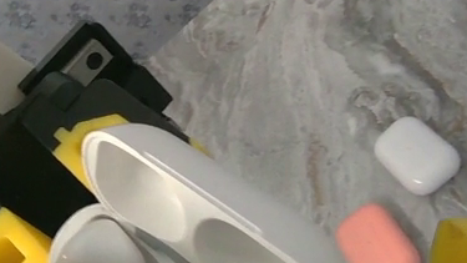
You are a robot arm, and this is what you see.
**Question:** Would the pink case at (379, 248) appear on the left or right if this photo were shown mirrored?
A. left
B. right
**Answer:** A

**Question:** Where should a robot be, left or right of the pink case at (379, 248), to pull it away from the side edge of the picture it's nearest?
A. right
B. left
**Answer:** B

